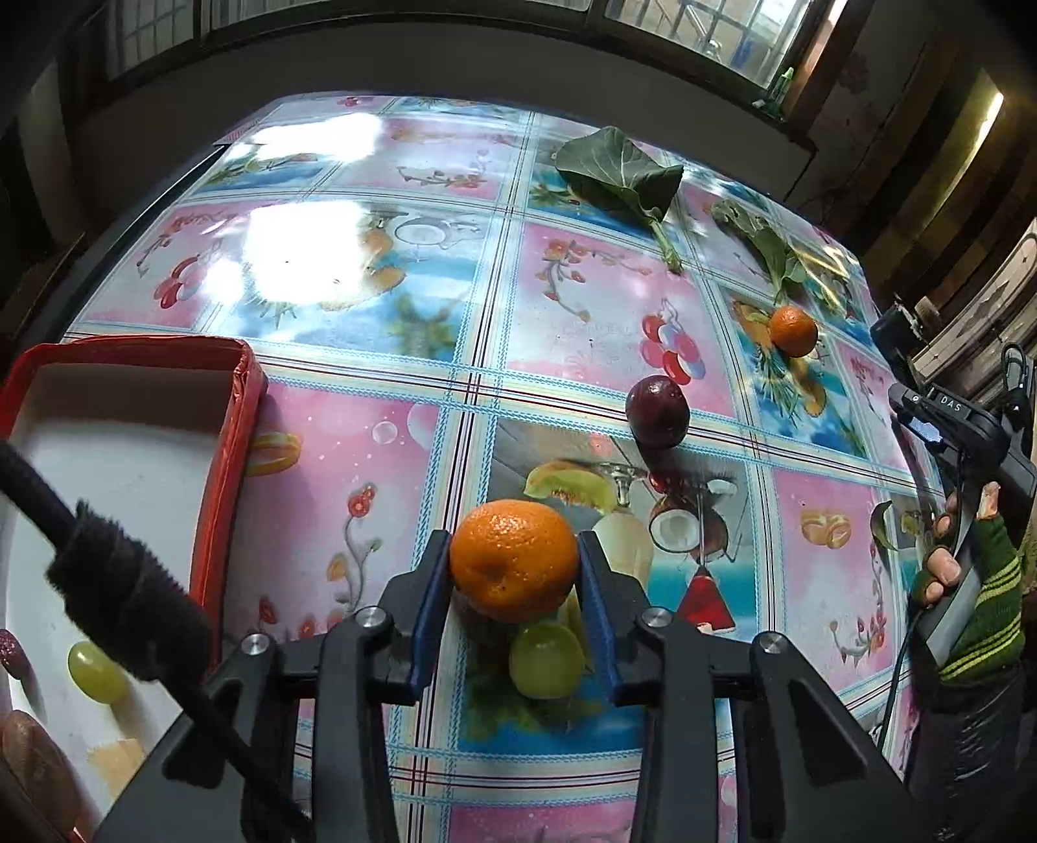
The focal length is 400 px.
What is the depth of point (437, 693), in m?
0.11
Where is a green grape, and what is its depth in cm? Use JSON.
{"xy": [545, 663], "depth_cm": 10.4}
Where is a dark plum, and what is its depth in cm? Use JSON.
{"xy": [656, 408], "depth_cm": 15.0}
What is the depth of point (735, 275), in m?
0.26
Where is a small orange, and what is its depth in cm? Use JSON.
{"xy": [512, 551], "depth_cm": 9.8}
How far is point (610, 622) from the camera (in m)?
0.08
